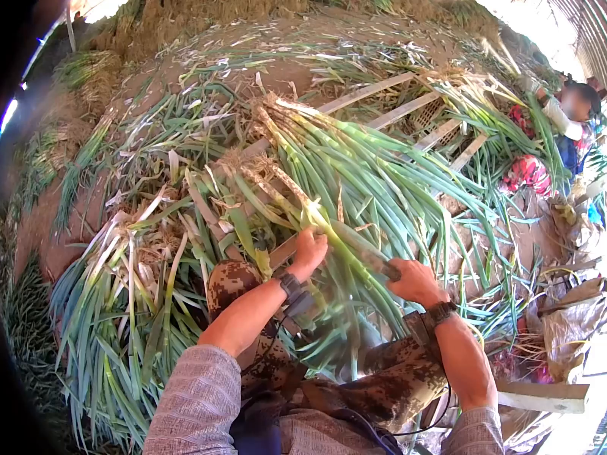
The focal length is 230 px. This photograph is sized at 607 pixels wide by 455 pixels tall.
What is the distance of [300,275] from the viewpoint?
18.10 inches

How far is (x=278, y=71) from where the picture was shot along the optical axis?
1.358 meters

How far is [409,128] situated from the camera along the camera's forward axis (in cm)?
123.0

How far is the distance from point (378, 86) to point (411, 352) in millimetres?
1039

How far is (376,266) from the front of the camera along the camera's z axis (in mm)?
467

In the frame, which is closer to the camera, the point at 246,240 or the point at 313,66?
the point at 246,240

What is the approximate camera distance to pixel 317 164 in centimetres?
68.3

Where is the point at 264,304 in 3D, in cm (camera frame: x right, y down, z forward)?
(-7.5, 13.8, 40.5)

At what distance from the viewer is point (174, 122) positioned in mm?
1128

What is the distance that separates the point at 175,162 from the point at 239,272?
85.2 centimetres

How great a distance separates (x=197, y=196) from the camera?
2.181 feet

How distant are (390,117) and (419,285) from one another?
0.724 meters

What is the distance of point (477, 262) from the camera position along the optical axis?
909mm

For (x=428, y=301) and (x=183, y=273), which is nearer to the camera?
(x=428, y=301)

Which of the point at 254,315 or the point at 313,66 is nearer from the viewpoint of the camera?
the point at 254,315

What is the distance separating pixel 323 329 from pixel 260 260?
0.418m

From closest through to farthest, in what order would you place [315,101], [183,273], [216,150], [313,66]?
1. [183,273]
2. [216,150]
3. [315,101]
4. [313,66]

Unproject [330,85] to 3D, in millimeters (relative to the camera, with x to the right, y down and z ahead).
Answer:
(137, -932, 1321)

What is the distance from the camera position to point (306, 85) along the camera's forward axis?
132.5 centimetres

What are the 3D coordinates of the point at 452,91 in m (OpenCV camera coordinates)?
(0.792, -0.778, 0.938)

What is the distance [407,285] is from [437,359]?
16.4cm

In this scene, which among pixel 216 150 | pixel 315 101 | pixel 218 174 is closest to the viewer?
pixel 218 174

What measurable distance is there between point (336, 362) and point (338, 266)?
446 mm
